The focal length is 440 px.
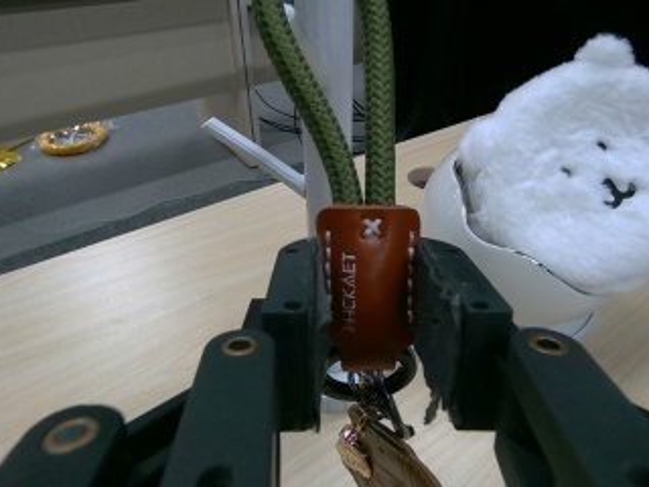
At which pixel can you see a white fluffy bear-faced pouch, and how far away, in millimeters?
(587,187), 240 millimeters

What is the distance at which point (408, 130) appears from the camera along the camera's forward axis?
4.933 ft

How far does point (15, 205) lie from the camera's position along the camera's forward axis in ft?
5.24

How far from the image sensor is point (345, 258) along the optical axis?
8.9 cm

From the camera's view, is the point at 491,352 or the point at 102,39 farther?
the point at 102,39

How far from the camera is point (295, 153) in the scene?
1844mm

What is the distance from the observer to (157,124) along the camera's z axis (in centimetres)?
215.8

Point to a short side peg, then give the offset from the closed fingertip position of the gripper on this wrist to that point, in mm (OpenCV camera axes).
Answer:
(248, 149), offset (-45, -46, 74)

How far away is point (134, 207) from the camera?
1.59 meters

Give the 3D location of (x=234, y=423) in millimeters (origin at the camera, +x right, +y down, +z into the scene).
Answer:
(-11, 22, 54)

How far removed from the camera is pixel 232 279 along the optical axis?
0.35 m

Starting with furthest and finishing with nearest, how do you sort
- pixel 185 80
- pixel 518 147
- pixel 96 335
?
1. pixel 185 80
2. pixel 96 335
3. pixel 518 147

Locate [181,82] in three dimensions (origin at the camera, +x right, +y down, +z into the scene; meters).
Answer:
(-0.471, -0.532, 1.449)

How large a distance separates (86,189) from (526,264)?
1.79 metres

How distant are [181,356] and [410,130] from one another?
1.35m

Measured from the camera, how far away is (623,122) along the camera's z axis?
0.25 m

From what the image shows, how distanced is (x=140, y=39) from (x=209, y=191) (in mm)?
558

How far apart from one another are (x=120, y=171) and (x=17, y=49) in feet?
2.11

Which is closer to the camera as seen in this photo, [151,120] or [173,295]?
[173,295]

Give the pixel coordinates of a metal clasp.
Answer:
(374, 396)
